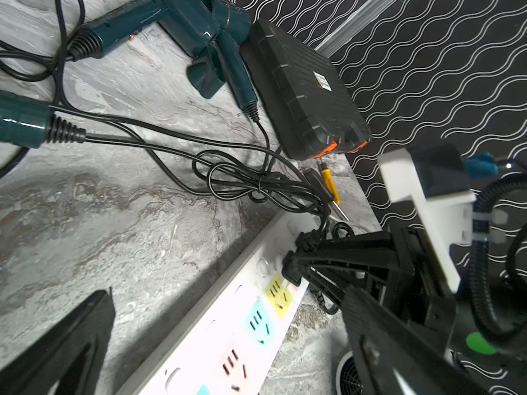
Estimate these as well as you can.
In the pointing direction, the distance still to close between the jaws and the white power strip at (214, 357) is 1.6 inches.
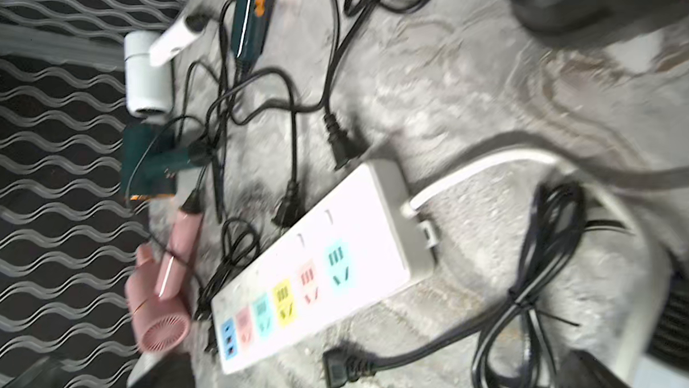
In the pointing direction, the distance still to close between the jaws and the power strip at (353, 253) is 5.7 inches.
